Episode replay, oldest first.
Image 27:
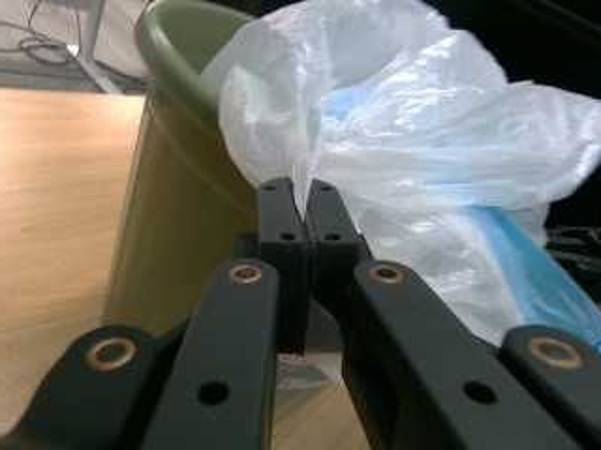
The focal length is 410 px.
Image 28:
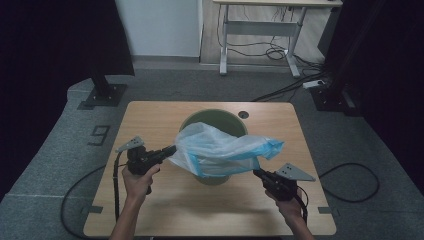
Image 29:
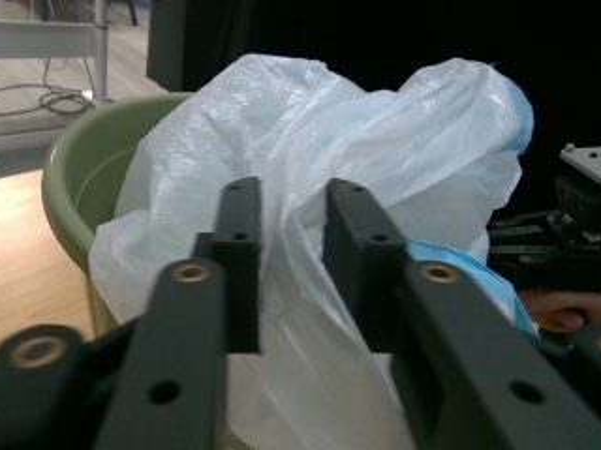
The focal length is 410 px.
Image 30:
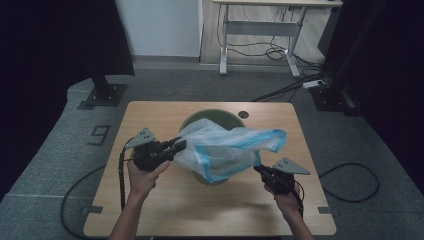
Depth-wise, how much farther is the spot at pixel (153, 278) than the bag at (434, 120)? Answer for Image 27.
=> By about 4 cm.
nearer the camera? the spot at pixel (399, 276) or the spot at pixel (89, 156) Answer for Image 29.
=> The spot at pixel (399, 276) is the nearer one.
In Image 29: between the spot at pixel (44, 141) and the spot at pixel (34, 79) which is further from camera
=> The spot at pixel (34, 79) lies farther out.
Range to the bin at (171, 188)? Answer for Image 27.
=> Approximately 16 cm.
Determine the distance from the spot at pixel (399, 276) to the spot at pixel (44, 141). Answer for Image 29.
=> approx 190 cm
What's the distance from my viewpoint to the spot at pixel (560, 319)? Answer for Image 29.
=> The spot at pixel (560, 319) sits about 31 cm away.
